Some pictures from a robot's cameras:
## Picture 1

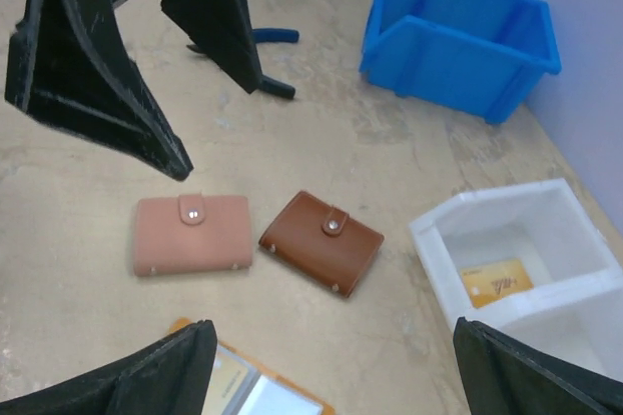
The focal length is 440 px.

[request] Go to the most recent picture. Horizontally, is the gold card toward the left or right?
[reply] Right.
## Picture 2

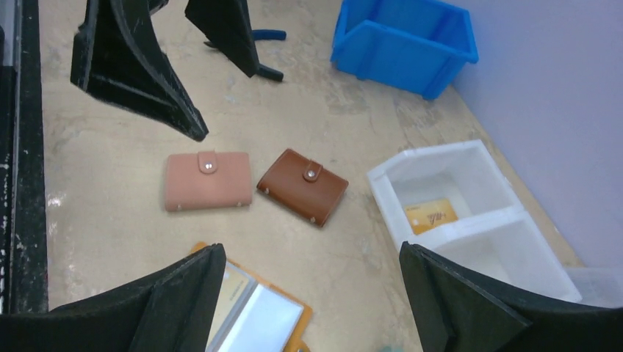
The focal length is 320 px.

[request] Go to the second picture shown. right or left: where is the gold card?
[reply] Right.
